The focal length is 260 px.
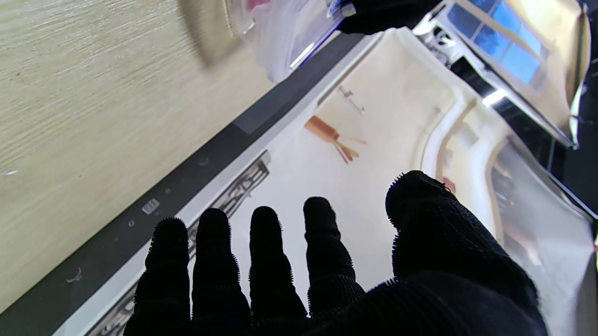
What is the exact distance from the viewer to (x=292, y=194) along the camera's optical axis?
520mm

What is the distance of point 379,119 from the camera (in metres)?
0.726

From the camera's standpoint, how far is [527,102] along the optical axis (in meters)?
1.195

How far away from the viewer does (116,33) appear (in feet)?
0.574

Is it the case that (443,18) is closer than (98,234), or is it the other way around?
(98,234)

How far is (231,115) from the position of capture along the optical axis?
491mm

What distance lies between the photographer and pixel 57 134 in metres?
0.196

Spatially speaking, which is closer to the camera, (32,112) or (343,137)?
(32,112)

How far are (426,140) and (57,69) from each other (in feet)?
2.698

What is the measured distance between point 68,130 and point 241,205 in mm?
303

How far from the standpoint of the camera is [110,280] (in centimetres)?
37.4

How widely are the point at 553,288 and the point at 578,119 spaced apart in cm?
105.2

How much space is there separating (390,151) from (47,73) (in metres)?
0.683

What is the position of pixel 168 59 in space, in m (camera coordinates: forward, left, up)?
(0.237, 0.112, 0.103)

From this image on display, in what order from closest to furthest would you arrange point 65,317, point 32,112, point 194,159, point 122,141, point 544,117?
point 32,112 → point 122,141 → point 65,317 → point 194,159 → point 544,117

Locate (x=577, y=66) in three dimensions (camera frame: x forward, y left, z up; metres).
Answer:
(1.460, -1.689, 0.603)

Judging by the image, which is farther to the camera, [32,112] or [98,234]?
[98,234]

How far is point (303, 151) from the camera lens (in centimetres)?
58.7

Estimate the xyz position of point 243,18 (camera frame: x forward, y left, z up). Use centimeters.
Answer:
(27.5, 5.0, 16.4)

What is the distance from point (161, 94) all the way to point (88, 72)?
0.293ft

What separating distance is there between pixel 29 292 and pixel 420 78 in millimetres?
1038

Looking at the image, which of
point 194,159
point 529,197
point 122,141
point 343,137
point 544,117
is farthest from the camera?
point 544,117

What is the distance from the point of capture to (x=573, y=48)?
152.3cm
